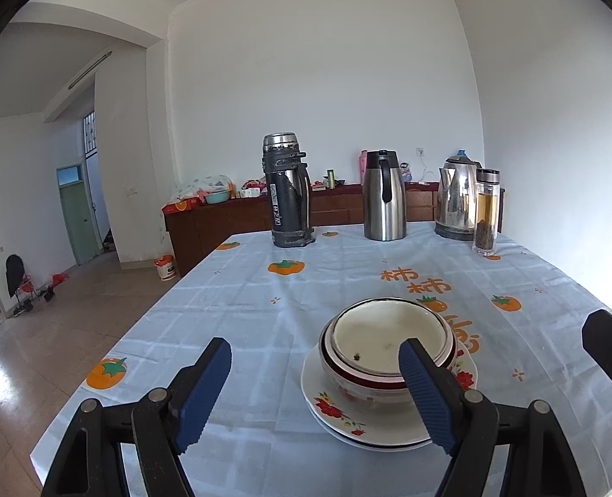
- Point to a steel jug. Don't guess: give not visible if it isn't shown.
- x=384, y=196
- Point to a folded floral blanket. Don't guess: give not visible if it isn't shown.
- not visible
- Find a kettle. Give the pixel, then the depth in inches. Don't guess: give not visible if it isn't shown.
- x=457, y=201, 26.8 inches
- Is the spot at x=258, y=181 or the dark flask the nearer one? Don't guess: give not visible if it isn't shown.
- the dark flask
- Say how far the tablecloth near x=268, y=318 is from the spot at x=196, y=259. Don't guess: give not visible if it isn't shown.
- 105.2 inches
